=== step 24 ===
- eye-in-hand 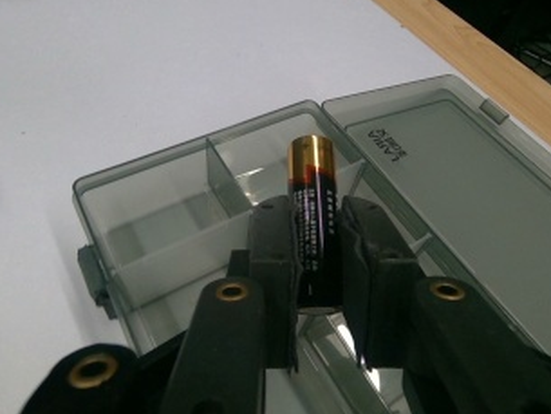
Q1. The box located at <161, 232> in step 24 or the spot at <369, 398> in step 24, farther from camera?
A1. the box located at <161, 232> in step 24

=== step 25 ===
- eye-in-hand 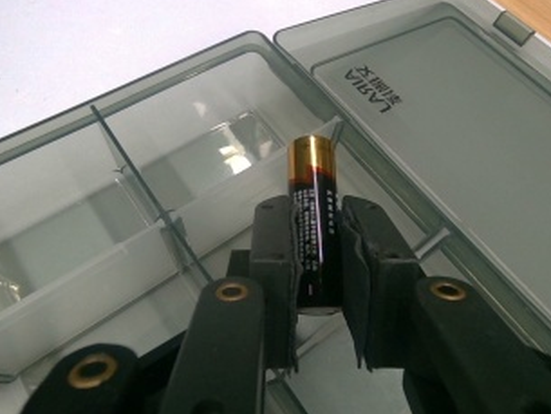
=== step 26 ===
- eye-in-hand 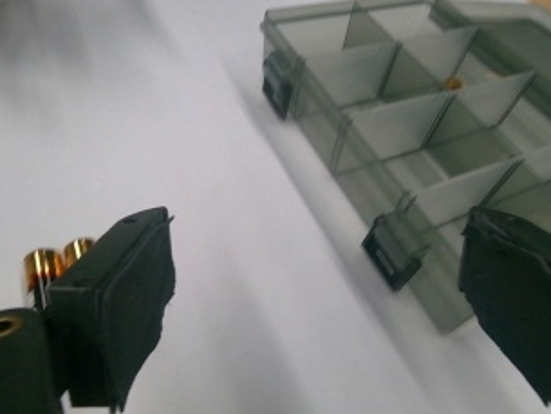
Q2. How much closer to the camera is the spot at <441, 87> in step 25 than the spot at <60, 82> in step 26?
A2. 5.6 centimetres

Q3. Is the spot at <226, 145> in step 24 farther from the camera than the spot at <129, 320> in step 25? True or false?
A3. true

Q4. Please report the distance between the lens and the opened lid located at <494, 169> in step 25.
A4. 16.9 centimetres

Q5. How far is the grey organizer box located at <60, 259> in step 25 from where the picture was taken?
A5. 14.3 centimetres

